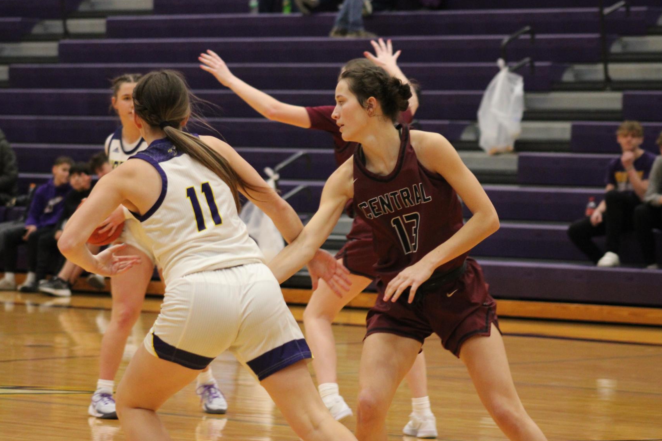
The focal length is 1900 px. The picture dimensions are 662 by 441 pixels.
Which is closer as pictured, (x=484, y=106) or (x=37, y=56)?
(x=484, y=106)

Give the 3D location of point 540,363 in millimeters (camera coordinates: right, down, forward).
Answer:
(1303, 890, 11845)

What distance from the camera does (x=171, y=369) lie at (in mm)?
5139

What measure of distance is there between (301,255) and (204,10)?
18.6m

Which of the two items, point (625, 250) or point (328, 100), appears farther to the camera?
point (328, 100)

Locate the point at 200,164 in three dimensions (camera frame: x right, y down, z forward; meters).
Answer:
(-0.36, -0.16, 5.32)

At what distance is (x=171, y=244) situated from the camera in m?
5.21

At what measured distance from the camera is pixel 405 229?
5914 millimetres

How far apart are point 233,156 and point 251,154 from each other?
1400cm

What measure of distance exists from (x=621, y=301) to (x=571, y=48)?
5029 mm

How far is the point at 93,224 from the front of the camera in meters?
5.22

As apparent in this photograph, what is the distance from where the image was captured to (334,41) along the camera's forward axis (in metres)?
20.9

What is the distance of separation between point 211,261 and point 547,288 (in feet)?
35.1

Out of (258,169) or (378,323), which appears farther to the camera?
(258,169)

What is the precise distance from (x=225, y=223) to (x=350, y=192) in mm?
831

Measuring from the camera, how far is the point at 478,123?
61.8 feet

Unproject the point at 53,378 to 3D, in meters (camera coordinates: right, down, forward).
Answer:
(-1.51, 0.86, 10.34)

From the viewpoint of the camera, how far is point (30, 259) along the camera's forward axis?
1813 cm

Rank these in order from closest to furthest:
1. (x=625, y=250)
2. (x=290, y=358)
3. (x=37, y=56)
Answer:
(x=290, y=358)
(x=625, y=250)
(x=37, y=56)

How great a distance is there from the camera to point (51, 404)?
29.8 feet

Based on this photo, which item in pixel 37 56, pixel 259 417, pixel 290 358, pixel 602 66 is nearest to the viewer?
pixel 290 358

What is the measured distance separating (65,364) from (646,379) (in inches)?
133

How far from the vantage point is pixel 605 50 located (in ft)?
61.3
